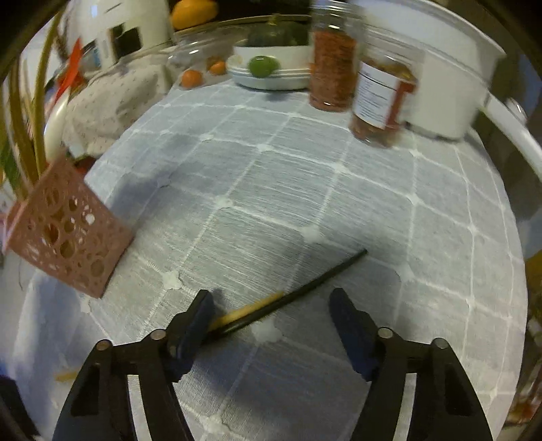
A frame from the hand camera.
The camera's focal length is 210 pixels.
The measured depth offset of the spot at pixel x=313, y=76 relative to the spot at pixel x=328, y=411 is 102 mm.
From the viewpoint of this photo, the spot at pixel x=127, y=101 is 339 mm away.
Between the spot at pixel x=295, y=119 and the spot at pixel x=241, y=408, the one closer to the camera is the spot at pixel x=241, y=408.
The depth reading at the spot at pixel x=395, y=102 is 130 mm.
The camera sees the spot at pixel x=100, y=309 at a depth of 120 mm.
